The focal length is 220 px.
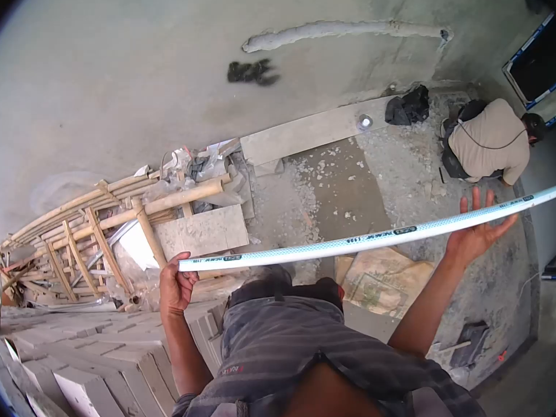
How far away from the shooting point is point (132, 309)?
47.46 inches

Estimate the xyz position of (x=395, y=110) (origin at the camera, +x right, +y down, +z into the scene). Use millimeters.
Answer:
(752, -650, 1210)

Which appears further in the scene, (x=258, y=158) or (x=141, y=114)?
(x=258, y=158)

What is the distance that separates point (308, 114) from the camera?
1.394 m

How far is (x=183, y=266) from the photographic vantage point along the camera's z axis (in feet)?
1.466

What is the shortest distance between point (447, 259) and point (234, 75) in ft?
3.388

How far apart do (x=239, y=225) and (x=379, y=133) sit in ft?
3.550

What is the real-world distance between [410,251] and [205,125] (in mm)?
1432

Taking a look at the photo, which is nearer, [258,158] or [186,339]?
[186,339]

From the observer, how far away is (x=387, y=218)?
4.135 ft

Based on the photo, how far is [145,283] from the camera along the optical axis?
124.5 cm

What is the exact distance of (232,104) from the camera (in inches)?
42.67

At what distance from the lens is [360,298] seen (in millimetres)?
1201

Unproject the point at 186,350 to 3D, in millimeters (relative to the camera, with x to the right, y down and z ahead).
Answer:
(-200, 299, 375)

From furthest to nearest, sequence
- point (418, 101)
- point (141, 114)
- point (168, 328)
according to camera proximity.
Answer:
point (418, 101), point (141, 114), point (168, 328)

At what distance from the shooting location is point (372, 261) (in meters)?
1.252

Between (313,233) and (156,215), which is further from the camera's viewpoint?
(313,233)

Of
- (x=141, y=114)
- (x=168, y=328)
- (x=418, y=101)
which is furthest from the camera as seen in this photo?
(x=418, y=101)

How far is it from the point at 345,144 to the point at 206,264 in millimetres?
1231

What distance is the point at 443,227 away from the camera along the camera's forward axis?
29.0 cm

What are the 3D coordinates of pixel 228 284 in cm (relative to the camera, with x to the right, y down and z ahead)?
(-31.3, 46.8, 131.7)

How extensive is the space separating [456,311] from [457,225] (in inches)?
52.75

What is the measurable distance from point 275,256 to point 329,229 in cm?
106.3
